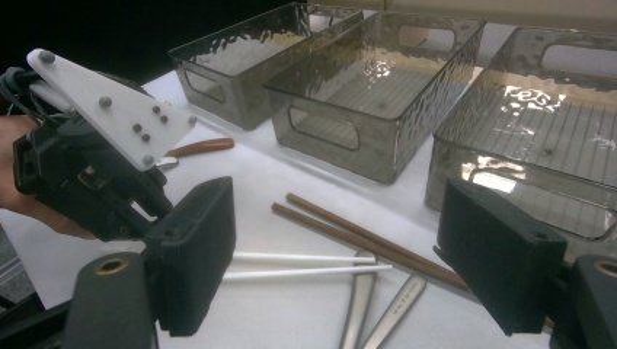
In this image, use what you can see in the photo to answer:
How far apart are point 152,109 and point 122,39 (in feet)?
1.552

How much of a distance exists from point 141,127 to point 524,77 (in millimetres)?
435

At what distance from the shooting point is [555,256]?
0.065 m

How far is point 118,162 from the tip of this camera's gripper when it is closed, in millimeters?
151

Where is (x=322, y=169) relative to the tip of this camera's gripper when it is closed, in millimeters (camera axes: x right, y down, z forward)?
(6, -12, 225)

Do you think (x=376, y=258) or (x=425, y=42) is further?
(x=425, y=42)

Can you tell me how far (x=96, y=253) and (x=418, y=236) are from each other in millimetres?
288

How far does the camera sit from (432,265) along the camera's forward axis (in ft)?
0.773

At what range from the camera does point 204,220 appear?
0.071m

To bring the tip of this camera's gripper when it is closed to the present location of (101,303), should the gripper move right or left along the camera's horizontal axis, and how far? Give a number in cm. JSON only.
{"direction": "left", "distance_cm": 4.2}

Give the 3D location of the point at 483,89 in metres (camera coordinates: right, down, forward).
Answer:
(0.183, -0.089, 0.327)

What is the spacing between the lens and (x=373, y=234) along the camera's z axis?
264 mm

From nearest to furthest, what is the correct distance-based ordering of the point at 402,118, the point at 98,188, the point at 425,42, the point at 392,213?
the point at 98,188, the point at 402,118, the point at 392,213, the point at 425,42

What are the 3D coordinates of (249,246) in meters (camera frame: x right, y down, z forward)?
(-0.051, 0.063, 0.276)

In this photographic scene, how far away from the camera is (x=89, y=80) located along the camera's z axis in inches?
6.35

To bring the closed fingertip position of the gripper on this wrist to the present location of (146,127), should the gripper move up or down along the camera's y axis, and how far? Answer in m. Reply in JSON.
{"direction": "up", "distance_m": 0.034}

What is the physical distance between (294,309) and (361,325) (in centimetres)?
4.9

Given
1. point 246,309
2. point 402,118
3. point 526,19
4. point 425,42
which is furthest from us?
point 526,19

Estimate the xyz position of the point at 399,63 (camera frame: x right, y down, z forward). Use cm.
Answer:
(14.1, -17.2, 48.8)

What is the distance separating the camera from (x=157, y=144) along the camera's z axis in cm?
18.7

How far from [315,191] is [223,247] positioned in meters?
0.235

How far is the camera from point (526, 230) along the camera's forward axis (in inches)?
2.71

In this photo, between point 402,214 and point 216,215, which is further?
point 402,214

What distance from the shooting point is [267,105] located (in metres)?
0.410

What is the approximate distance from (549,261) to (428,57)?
18.04 inches

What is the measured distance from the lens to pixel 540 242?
6.4 cm

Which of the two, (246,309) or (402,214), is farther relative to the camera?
(402,214)
